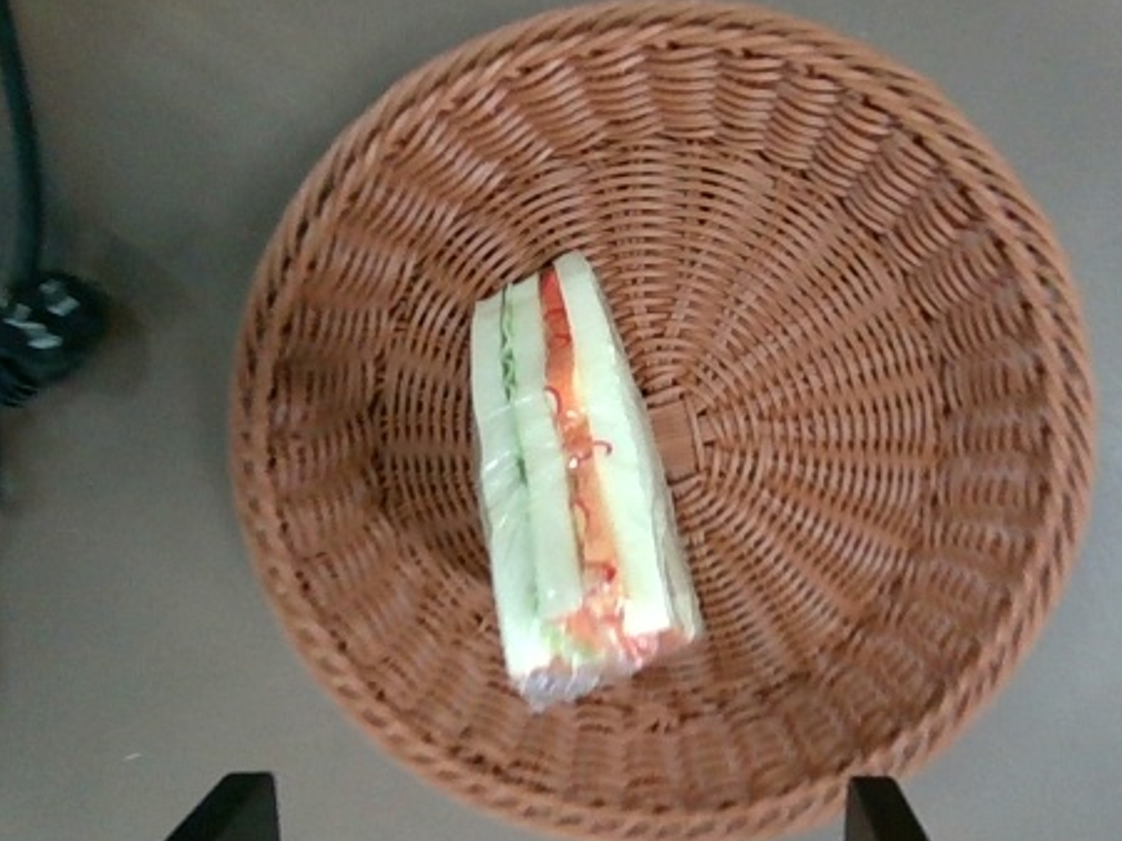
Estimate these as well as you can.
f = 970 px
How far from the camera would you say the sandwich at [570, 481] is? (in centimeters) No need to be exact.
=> 28 centimeters.
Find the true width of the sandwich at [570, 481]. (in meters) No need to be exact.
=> 0.06 meters.
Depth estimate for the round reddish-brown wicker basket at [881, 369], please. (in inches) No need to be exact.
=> 14 inches.
